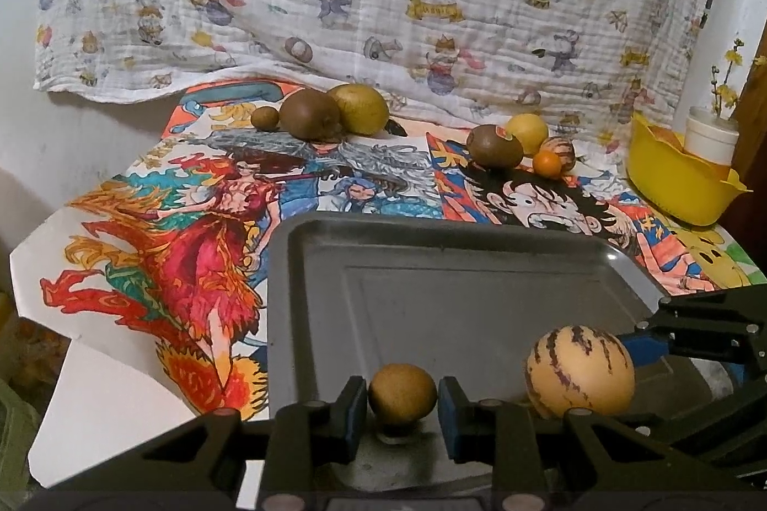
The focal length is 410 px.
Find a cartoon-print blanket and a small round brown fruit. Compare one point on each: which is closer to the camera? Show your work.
Cartoon-print blanket: pixel (153, 266), depth: about 19.7 cm
Small round brown fruit: pixel (401, 391), depth: about 15.0 cm
Comparison: 15.0 < 19.7
Answer: small round brown fruit
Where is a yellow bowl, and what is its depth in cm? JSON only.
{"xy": [674, 179], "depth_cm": 45.1}
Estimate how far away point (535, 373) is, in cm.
17.3
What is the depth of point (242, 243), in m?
0.241
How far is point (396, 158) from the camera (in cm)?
39.9
